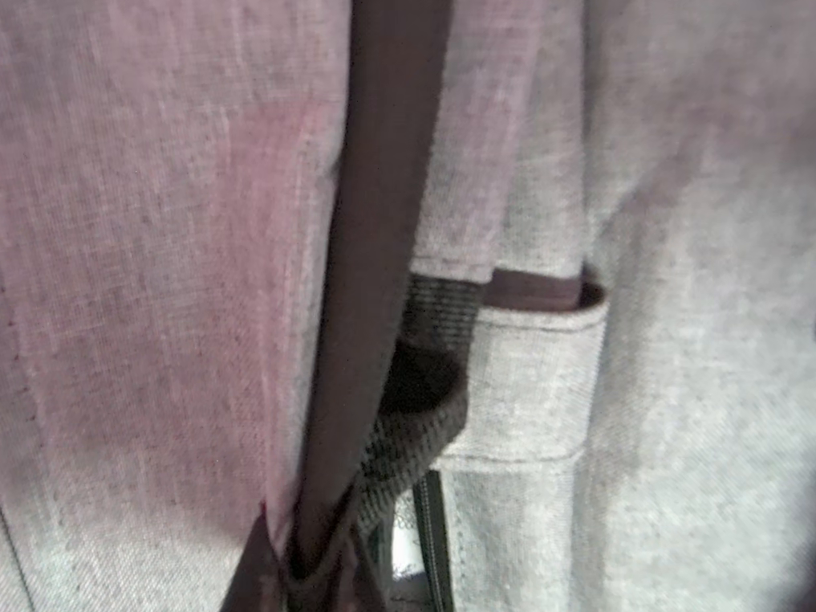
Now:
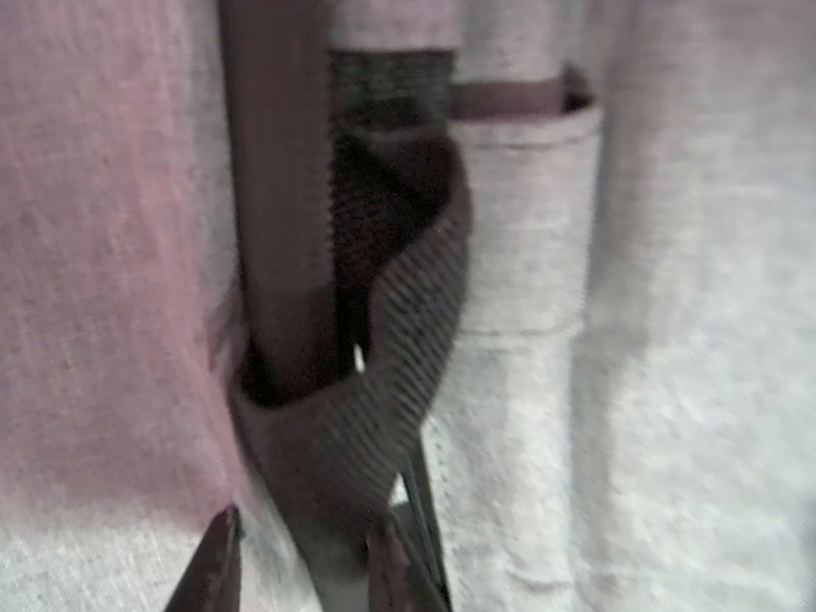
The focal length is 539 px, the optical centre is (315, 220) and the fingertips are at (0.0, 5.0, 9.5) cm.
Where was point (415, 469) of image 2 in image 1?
[436, 551]
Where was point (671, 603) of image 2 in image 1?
out of view
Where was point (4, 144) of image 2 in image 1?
[155, 321]
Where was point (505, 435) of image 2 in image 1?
[520, 532]
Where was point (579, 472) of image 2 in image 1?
[578, 561]
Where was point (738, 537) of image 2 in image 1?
out of view
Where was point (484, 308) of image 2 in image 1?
[513, 443]
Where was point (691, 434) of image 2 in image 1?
[669, 534]
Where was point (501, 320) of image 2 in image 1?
[525, 451]
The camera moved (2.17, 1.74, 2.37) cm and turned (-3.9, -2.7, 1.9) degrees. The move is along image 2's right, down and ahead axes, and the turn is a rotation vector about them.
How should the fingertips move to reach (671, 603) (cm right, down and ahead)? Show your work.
Same point in image 1: out of view, so can't triangulate
Estimated depth ≈ 10.3 cm
Right of the camera ≈ 6.9 cm
Down from the camera ≈ 6.9 cm
From the fingertips = (right, down, depth) - fingertips = (6.9, 6.9, 10.3) - (0.0, 5.0, 9.5) = (6.9, 1.9, 0.8) cm
Would closing now pinch that exact spot? no
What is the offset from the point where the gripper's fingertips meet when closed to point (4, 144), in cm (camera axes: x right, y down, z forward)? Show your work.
Same point in image 1: (155, 321)
Lens distortion: small
With the camera's turn undone = (155, 321) rotated by (3.9, 2.7, -1.9) degrees = (187, 287)
Shift in x = 187 - 4 = 183 px
Pixels from centre = 187 - 315 = -128 px
Depth = (focal length * move right - pixels from centre * move ahead) / shift = (539 * 2.17 - (-128) * 2.37) / 183 = (1169.63 - (-303.36)) / 183 = 1472.99 / 183 = 8.0 cm
Right of the camera = (x - centre x) * depth / focal length = (4 - 315) * 8.0 / 539 = -4.6 cm
Down from the camera = (y - centre y) * depth / focal length = (144 - 220) * 8.0 / 539 = -1.1 cm
From the fingertips = (right, down, depth) - fingertips = (-4.6, -1.1, 8.0) - (0.0, 5.0, 9.5) = (-4.6, -6.1, -1.5) cm
Would closing now pinch that exact spot? no
